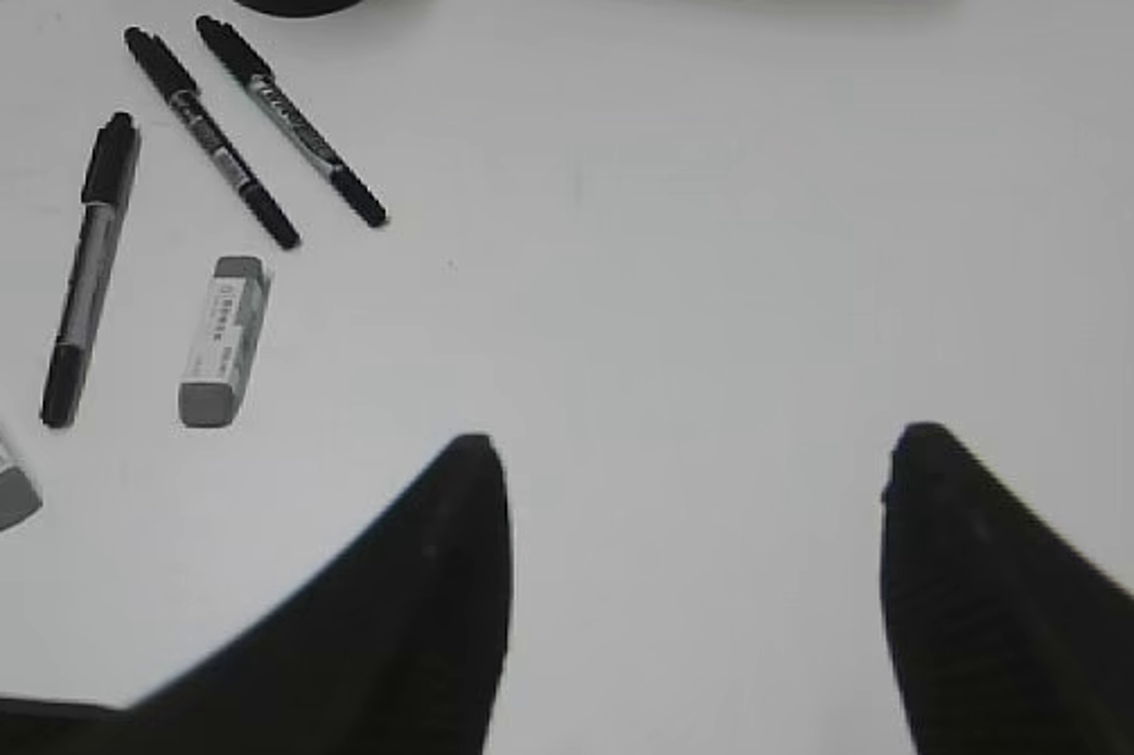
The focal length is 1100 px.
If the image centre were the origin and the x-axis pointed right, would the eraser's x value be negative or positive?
Negative

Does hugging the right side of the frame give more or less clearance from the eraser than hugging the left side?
More

